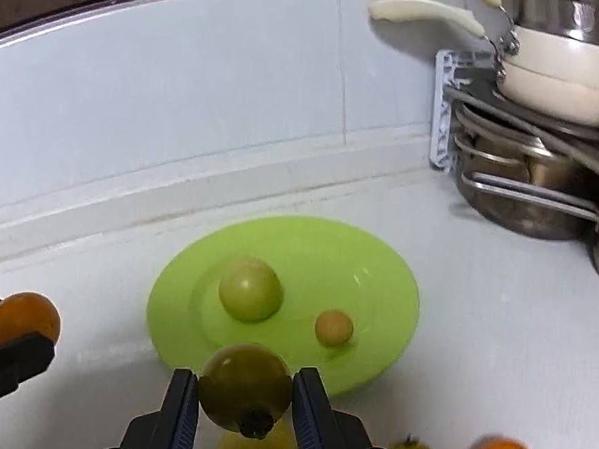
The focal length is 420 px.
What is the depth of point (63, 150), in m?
0.43
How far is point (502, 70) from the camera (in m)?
0.35
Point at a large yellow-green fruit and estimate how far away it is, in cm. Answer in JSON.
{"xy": [252, 294], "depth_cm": 31.5}
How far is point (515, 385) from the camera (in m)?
0.25
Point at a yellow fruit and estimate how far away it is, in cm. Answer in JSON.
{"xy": [244, 387], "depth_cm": 11.4}
